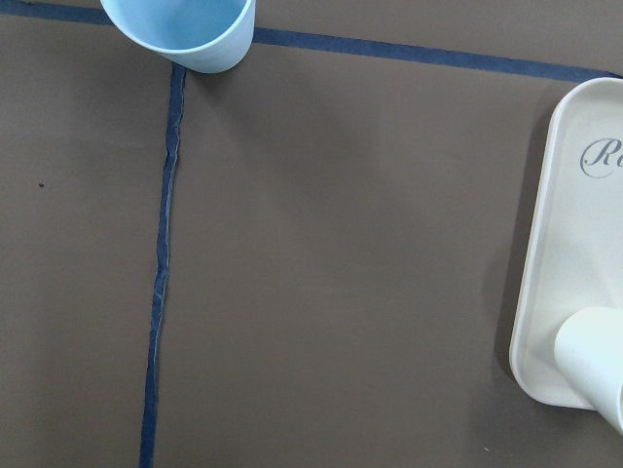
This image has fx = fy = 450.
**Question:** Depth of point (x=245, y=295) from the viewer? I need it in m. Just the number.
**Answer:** 0.310

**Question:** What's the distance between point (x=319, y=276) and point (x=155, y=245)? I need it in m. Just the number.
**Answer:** 0.113

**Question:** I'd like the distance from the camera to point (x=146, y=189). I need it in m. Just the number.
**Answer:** 0.302

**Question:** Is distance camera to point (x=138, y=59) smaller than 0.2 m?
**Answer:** Nope

